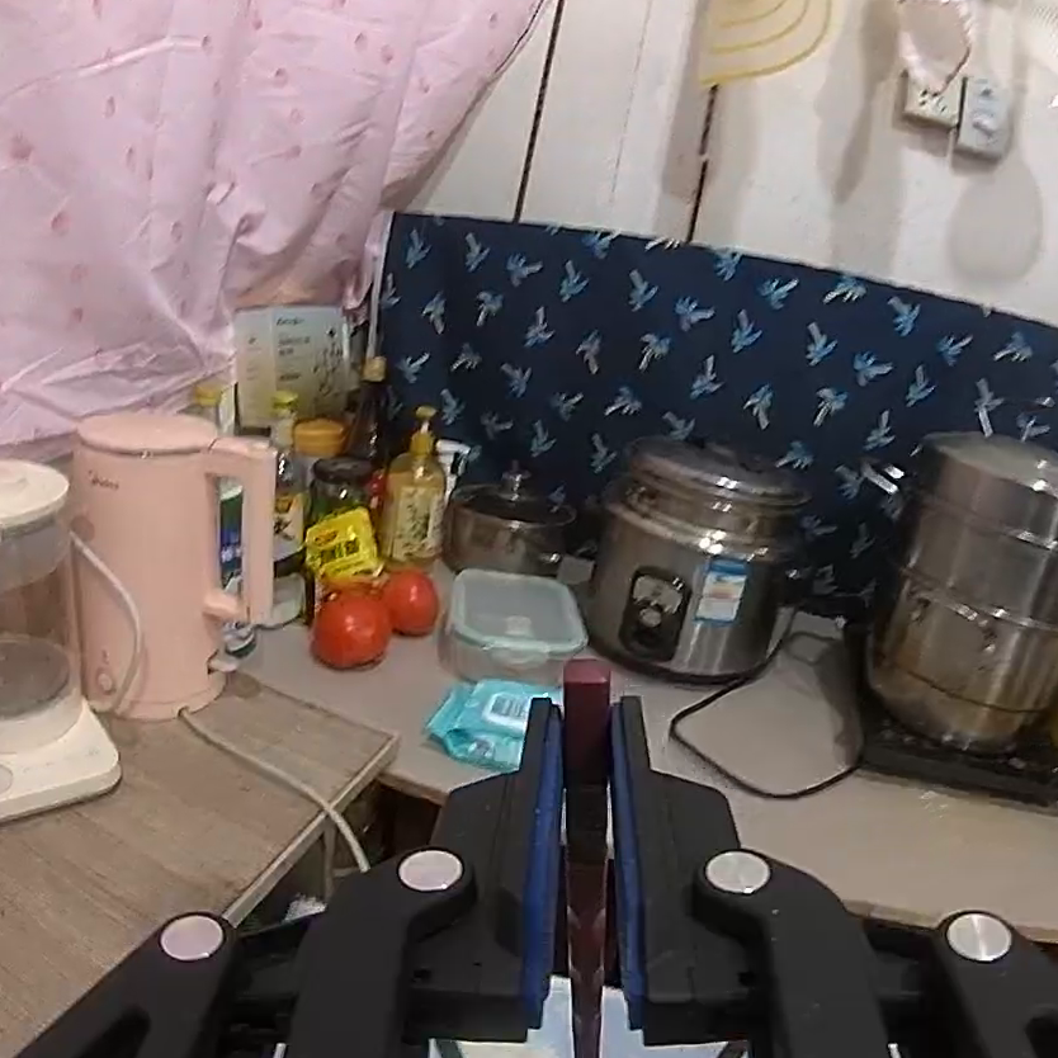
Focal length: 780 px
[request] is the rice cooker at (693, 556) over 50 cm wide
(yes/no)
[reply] no
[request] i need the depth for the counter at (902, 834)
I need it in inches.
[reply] approx. 27.1 in
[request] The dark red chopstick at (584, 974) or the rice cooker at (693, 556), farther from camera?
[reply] the rice cooker
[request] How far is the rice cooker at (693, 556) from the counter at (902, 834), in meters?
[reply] approx. 0.382 m
